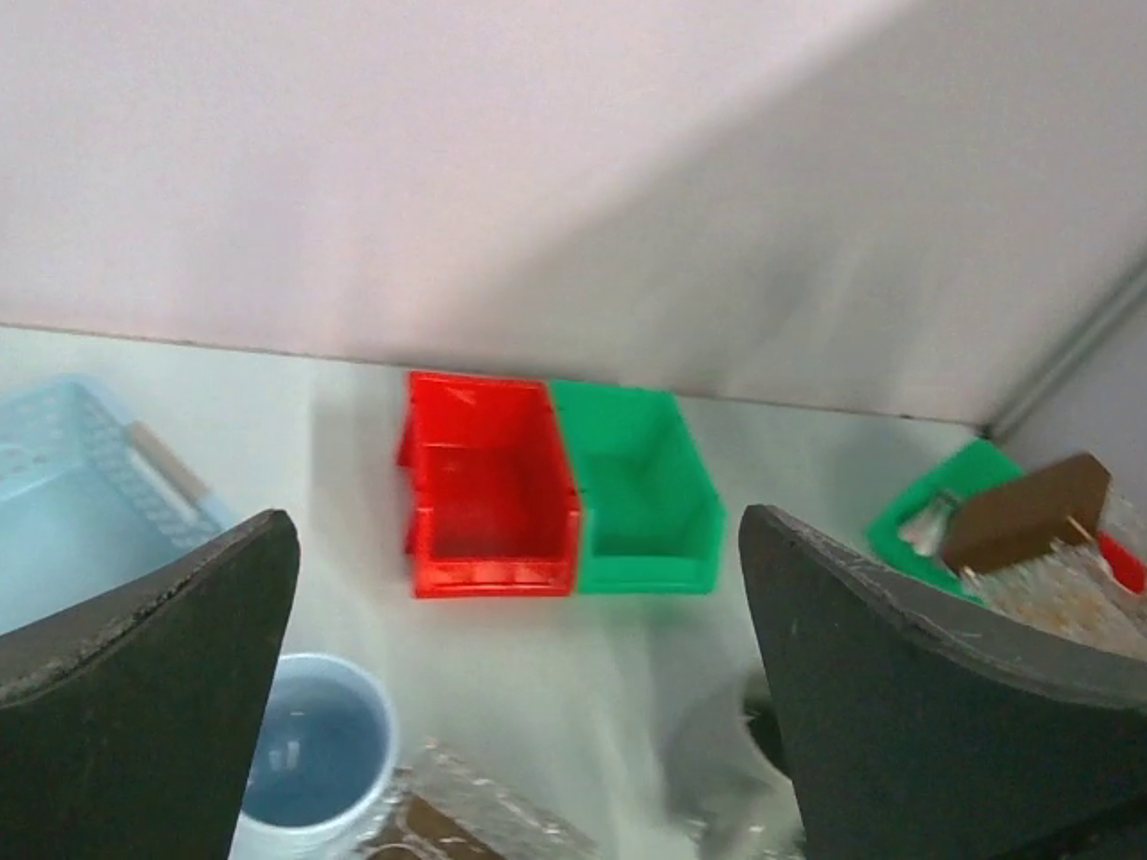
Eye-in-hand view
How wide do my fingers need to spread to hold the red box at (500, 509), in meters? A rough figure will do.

0.12 meters

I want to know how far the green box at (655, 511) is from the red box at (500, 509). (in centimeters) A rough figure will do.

14 centimeters

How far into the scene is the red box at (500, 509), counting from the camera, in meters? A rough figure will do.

0.65 meters

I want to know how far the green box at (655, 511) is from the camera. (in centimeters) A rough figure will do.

68 centimeters

